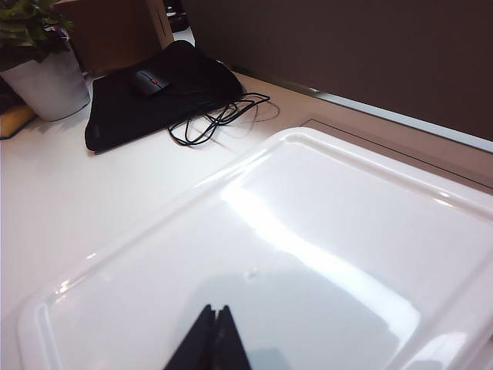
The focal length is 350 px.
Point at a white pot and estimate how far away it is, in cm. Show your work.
Pixel: (51, 86)
Edge pixels: (36, 61), (58, 119)
Apparent size = sqrt((58 - 36)**2 + (119 - 61)**2) = 62 px
Physical size ~ 13.0 cm
Distance from the camera = focal length * physical size / apparent size = 350 * 13.0 / 62 = 73.4 cm
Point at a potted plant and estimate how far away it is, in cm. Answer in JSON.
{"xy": [38, 62], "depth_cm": 67.3}
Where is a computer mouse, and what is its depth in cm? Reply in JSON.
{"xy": [146, 81], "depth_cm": 68.3}
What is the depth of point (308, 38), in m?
0.48
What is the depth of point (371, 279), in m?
0.28
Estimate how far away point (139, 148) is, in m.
0.58
